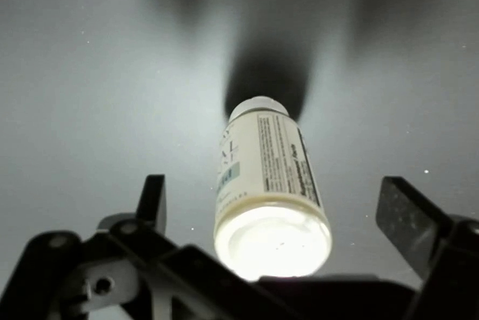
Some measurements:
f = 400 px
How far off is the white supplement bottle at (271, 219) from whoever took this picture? 16.0cm.
